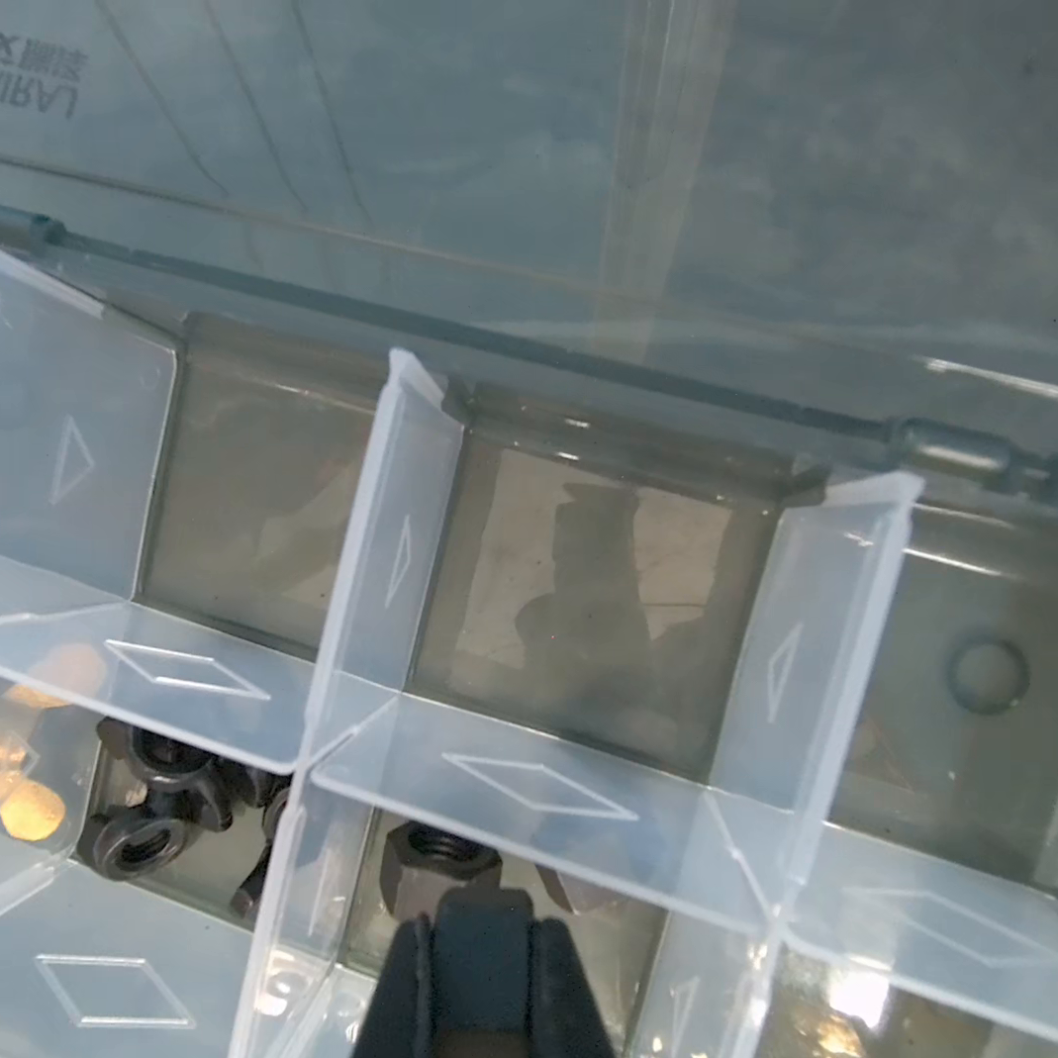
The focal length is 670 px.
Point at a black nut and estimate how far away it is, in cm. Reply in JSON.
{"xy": [428, 863], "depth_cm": 14.3}
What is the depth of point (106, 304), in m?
0.136
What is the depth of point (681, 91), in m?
0.144
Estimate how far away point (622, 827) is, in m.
0.115
